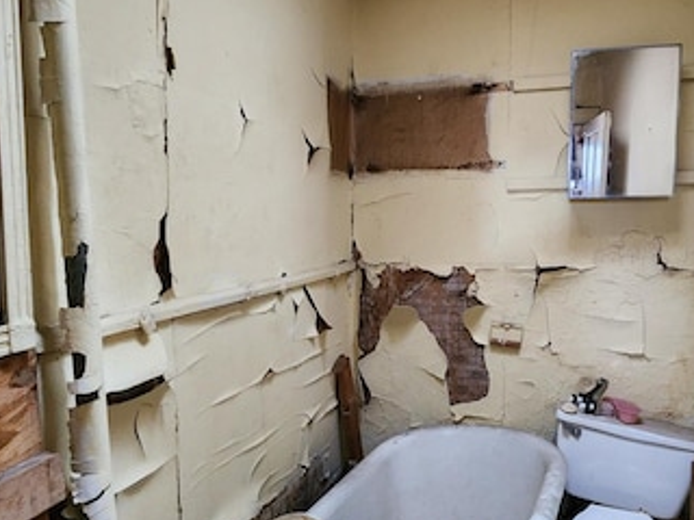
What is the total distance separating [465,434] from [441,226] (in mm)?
880

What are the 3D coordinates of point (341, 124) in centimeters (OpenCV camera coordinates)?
(0, -57, 221)

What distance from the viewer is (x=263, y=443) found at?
1681mm

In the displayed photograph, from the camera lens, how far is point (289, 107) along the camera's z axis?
5.92 feet

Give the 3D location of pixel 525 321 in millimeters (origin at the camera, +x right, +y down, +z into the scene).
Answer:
(772, 265, 2078)

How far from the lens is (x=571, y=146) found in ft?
6.27

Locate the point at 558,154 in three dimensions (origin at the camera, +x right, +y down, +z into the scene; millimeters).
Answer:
(870, -422, 1989)

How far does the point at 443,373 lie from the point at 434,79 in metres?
1.28

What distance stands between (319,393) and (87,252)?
4.12 feet

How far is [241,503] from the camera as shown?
1.56 metres

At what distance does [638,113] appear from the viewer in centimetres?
179

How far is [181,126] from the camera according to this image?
1.33 m

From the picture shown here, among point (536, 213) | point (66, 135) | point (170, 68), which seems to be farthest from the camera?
point (536, 213)

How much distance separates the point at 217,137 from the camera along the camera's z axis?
1.47m

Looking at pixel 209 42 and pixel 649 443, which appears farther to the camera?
pixel 649 443

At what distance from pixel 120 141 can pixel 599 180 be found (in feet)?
5.24

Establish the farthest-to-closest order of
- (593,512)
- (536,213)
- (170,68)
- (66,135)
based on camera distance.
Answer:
1. (536,213)
2. (593,512)
3. (170,68)
4. (66,135)

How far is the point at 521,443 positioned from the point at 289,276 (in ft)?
3.66

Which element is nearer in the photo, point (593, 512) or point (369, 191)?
point (593, 512)

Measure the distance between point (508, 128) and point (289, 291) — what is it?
1.11m

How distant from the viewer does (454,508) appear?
6.45 feet

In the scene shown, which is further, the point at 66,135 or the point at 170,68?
the point at 170,68

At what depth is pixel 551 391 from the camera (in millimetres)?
2047
